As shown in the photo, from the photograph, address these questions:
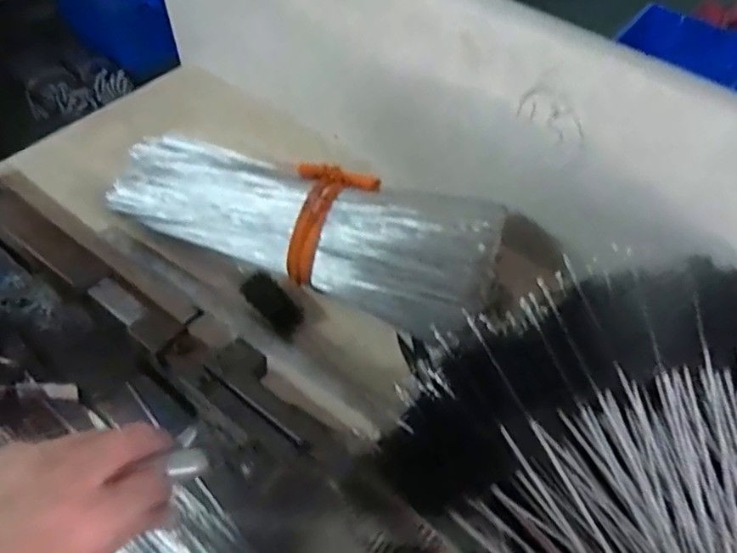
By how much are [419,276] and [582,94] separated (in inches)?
8.77

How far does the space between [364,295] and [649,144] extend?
30.1cm

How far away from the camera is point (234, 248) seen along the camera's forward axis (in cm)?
61.7

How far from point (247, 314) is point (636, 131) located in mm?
438

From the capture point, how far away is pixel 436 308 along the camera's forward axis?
553 millimetres

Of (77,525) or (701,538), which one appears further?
(701,538)

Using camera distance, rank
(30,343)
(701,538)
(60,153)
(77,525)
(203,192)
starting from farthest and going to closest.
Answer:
(60,153)
(203,192)
(30,343)
(701,538)
(77,525)

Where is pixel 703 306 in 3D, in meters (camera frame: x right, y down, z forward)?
(0.256, 0.023, 0.439)

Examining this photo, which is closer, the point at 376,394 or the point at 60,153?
the point at 376,394

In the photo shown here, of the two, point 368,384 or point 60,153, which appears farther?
point 60,153

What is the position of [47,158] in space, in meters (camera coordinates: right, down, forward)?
(-0.427, -0.157, 0.763)

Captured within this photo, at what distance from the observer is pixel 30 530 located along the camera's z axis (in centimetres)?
27.2

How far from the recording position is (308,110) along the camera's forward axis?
72.4cm

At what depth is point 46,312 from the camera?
1.808 feet

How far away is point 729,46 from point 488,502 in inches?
86.94

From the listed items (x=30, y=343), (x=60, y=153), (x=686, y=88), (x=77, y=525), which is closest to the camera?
(x=77, y=525)

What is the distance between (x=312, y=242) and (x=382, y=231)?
7.5cm

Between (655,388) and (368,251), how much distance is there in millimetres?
284

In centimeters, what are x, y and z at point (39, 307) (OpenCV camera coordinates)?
(-31.5, 3.0, 54.9)

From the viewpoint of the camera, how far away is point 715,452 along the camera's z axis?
17.42 inches

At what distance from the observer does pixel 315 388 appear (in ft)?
1.922

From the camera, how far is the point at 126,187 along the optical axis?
651 millimetres

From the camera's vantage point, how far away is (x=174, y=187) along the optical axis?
2.064ft
